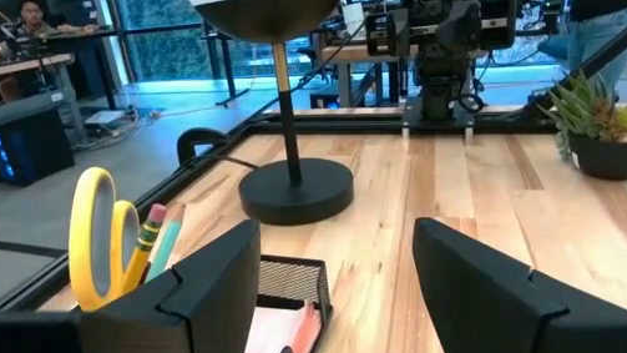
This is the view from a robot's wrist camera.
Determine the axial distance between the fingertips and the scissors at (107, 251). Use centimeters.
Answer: Roughly 8.4 centimeters ahead of the tips.
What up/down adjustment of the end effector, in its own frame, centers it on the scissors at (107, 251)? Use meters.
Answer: Move the gripper 0.055 meters down.
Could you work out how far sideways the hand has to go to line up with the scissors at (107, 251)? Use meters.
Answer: Around 0.111 meters left.
